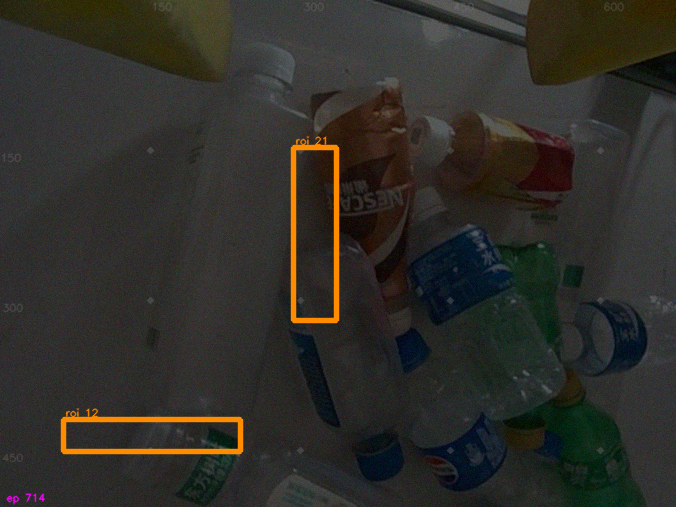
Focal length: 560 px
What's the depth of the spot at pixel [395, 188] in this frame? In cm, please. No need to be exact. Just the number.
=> 34
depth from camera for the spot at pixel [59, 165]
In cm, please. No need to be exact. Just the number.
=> 31
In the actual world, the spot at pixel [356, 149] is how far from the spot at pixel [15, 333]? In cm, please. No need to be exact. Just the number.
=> 20
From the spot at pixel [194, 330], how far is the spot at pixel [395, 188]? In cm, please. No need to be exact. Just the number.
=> 14
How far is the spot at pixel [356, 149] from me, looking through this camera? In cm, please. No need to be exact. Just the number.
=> 33
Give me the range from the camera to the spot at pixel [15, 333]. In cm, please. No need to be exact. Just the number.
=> 30
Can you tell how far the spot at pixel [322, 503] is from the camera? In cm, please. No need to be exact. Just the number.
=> 32
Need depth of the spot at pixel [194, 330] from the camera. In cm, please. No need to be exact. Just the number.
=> 29
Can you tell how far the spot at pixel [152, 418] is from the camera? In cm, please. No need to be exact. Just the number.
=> 30
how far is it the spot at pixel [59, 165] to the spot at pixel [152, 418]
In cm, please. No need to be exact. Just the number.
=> 14
